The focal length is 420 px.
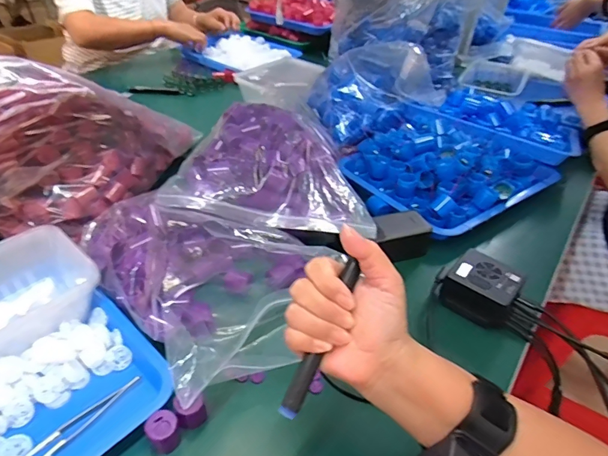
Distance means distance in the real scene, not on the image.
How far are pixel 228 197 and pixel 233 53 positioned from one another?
2.968ft

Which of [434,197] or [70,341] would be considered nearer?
[70,341]

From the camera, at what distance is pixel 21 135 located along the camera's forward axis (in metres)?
0.563

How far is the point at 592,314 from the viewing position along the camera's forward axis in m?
1.002

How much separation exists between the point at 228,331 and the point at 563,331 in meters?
0.398

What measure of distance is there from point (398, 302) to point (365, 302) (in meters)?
0.024

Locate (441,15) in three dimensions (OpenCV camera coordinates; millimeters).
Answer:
(329, -513, 1044)

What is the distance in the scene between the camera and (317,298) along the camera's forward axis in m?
0.315

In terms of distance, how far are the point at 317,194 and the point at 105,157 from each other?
0.316 meters

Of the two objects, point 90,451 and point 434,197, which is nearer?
point 90,451

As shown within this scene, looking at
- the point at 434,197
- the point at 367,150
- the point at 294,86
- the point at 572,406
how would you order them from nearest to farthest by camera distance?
the point at 434,197, the point at 367,150, the point at 294,86, the point at 572,406

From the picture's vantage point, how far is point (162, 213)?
52.5 centimetres

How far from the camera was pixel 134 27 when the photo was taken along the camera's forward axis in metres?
1.181

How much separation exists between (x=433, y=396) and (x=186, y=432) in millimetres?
247

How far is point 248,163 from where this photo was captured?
1.924 ft

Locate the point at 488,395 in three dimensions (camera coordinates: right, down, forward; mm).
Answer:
(137, 125, 326)

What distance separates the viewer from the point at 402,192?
72.3 cm

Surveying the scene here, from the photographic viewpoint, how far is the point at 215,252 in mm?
561

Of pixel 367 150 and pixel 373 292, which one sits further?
pixel 367 150

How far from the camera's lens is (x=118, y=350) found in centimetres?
45.8

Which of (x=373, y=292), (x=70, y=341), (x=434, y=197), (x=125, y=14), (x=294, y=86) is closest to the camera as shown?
(x=373, y=292)

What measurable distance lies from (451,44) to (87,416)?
111.5 cm

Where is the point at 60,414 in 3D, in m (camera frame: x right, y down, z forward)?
(-0.247, 0.189, 0.412)
